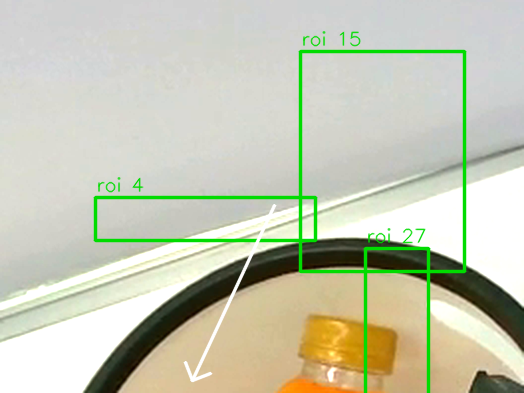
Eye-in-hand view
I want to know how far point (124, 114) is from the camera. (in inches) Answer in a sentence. It's 24.1 inches away.
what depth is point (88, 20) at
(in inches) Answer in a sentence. I'd say 21.8 inches.
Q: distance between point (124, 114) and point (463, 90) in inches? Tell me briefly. Close to 10.5 inches.
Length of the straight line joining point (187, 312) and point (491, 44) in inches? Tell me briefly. Estimated: 14.9 inches.
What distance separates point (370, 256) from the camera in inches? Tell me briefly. About 12.3 inches.
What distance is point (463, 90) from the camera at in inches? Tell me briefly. Somewhere near 24.9 inches.
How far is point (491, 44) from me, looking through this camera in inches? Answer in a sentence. I'd estimate 23.8 inches.
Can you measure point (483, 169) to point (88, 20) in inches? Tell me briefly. Approximately 13.3 inches.
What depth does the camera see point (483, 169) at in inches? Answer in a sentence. The depth is 26.0 inches.
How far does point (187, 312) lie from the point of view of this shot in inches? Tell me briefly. Somewhere near 12.9 inches.
